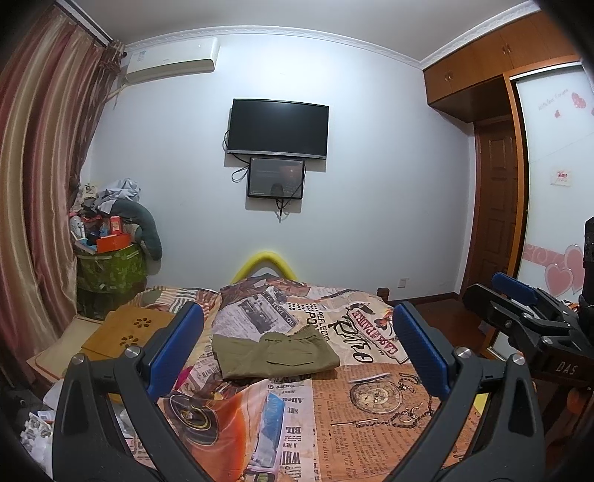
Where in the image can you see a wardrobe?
[551, 142]

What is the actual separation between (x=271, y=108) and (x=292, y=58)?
0.571m

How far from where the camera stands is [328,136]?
1.649 metres

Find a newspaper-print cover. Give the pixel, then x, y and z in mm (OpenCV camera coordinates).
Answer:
(371,408), at (164, 378, 385)

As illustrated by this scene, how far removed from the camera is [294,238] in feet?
5.779

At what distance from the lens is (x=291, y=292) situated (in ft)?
3.149

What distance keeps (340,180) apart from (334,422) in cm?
164.2

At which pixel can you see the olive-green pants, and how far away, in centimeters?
(276,352), 55.0 centimeters

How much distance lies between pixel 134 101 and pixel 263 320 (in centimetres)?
204.7

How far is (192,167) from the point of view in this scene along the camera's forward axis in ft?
5.043

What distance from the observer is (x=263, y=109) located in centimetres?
146.6

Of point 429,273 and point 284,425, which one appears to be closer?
point 284,425

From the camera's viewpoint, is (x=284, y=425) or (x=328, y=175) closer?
(x=284, y=425)

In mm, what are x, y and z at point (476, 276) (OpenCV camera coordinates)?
(1909, 402, 1871)

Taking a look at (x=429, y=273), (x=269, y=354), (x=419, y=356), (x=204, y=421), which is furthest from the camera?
(x=429, y=273)

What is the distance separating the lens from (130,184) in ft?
4.578

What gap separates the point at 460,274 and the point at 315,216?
1856mm

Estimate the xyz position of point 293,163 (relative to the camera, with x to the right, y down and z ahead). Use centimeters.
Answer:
(-3.3, -54.3, 157.8)

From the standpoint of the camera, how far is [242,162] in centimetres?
159.5

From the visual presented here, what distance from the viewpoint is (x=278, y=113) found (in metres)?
1.492
